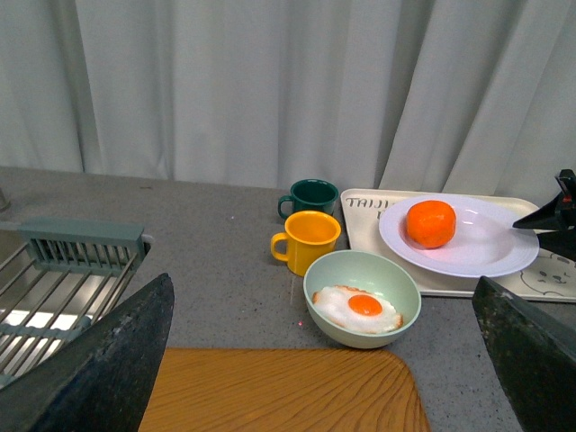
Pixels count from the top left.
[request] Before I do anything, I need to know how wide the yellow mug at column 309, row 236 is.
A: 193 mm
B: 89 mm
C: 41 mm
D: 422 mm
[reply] B
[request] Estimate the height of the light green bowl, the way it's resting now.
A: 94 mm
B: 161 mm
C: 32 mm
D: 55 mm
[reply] D
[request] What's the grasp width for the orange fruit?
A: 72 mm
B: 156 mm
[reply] A
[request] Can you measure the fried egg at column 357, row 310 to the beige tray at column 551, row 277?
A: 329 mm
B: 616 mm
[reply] A
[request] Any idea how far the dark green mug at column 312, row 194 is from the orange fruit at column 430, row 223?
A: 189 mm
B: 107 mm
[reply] A
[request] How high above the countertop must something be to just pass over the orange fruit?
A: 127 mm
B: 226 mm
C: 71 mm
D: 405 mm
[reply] C
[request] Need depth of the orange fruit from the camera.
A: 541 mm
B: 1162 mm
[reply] A
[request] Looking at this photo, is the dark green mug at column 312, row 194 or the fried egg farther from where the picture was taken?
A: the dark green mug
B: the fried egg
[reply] A
